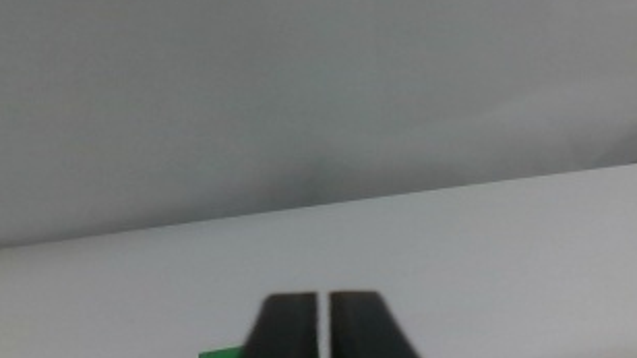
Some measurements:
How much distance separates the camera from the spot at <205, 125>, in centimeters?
60.0cm
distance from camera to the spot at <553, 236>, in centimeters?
54.8cm
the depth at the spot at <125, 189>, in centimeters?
61.4cm
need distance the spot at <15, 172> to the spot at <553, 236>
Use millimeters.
336mm
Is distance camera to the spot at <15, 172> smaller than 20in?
no
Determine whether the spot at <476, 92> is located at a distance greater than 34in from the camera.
no
